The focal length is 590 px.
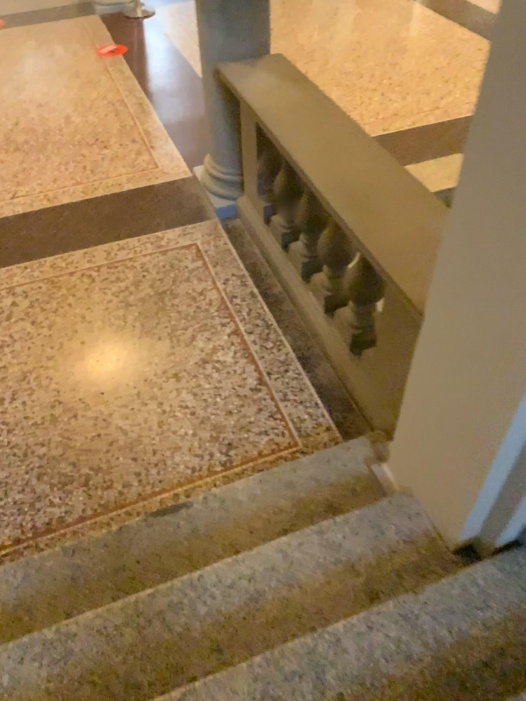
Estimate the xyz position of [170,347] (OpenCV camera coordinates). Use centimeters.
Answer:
(-45, 2, 288)

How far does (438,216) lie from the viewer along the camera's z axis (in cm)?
207

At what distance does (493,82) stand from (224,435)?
177cm

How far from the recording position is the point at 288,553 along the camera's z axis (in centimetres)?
180

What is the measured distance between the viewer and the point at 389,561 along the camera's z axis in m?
1.76

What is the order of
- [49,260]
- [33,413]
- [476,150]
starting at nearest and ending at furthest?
[476,150] → [33,413] → [49,260]

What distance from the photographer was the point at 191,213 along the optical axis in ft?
12.0

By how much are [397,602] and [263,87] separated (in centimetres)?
234

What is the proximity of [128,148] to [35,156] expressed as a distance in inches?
26.5

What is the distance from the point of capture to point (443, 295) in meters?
1.44

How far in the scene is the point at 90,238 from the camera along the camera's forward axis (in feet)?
11.6

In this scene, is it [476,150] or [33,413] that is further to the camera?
[33,413]

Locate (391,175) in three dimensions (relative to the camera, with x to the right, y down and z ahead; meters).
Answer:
(0.50, -0.64, 2.24)

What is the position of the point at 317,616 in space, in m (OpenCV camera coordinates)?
(0.16, 0.77, 1.65)

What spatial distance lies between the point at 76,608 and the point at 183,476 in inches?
25.7

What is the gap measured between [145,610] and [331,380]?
133 centimetres

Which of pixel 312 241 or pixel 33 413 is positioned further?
pixel 312 241

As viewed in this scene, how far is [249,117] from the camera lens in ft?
10.1

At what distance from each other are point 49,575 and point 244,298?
1654 millimetres

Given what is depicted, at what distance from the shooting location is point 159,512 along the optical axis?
2.16 metres

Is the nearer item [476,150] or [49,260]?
[476,150]

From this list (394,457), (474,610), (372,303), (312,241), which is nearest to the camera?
(474,610)

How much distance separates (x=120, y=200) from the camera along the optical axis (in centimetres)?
381
